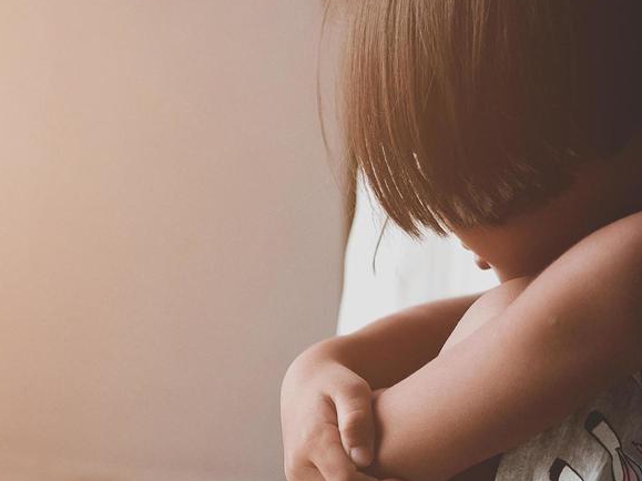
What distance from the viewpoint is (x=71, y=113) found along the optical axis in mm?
2132

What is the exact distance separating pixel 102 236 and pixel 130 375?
0.69 feet

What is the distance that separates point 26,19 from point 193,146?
35cm

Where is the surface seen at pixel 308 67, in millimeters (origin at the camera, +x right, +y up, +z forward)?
(-17, 237, 1976)

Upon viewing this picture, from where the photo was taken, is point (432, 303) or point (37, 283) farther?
point (37, 283)

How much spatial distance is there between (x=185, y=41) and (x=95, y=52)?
0.16m

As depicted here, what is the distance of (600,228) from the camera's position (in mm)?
799

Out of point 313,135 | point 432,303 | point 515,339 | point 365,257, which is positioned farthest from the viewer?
point 313,135

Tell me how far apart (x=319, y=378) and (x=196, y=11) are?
1.22m

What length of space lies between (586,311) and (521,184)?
0.11m

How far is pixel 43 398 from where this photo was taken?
2140 millimetres

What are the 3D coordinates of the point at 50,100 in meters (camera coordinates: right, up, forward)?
(-0.41, 0.21, 2.15)

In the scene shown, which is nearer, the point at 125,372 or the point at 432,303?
the point at 432,303

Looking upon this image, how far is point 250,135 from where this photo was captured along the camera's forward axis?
2009mm

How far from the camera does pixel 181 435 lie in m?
2.03

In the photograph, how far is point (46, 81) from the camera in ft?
7.06

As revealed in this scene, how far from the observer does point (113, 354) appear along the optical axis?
2085 millimetres

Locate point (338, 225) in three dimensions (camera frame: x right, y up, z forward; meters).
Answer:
(0.02, 0.02, 1.95)

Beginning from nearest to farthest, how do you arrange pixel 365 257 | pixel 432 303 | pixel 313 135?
pixel 432 303, pixel 365 257, pixel 313 135

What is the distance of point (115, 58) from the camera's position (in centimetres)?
209

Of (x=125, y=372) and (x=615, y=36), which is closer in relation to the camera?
(x=615, y=36)

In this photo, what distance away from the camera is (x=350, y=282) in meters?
1.29

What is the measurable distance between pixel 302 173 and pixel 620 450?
1.25 metres
